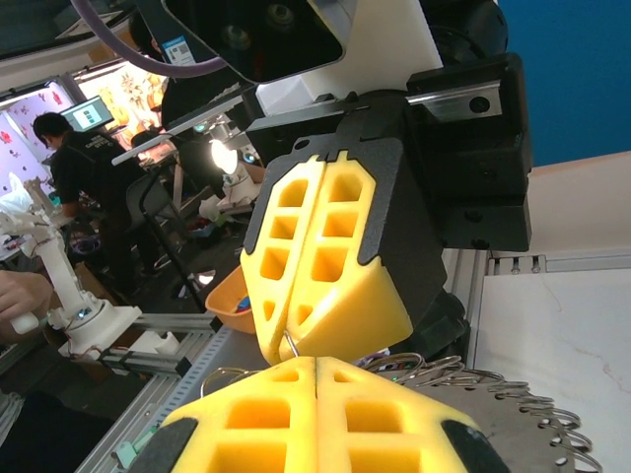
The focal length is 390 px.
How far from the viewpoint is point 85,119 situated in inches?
139.30

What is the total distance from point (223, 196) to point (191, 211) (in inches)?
97.13

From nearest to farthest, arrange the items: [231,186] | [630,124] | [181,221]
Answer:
1. [630,124]
2. [231,186]
3. [181,221]

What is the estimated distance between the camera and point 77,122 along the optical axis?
3.481 meters

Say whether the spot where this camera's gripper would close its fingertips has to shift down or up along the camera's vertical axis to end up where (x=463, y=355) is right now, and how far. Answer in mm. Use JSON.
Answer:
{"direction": "down", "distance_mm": 122}

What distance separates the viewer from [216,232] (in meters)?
3.455

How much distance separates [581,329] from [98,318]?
3.002 feet

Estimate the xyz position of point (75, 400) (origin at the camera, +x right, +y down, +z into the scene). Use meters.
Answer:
(-1.435, 0.989, 2.311)

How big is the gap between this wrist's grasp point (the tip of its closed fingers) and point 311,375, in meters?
0.016

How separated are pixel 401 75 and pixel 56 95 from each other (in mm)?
4705

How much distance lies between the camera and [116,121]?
407.0 cm

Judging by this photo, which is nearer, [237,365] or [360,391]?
[360,391]

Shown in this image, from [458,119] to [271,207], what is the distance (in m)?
0.067

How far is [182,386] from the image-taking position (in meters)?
0.691

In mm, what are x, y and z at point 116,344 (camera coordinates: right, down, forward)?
(-468, 257, 915)

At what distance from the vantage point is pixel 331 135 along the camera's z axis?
131 millimetres

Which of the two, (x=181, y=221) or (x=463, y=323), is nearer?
(x=463, y=323)

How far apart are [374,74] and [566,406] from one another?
44.7cm

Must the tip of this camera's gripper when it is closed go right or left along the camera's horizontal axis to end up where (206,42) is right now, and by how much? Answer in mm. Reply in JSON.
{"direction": "left", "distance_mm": 34}

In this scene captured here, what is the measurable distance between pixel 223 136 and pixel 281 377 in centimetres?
85.4

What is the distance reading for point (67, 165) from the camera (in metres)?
2.733

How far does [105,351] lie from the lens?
0.855m

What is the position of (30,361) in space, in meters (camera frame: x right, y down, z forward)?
(-2.238, 0.984, 3.028)

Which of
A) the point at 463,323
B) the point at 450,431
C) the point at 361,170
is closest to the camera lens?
the point at 450,431

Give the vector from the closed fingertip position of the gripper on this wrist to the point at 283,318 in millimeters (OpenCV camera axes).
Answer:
(-10, -11, 14)

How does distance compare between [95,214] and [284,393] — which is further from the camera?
[95,214]

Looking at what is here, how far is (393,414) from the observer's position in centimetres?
7.1
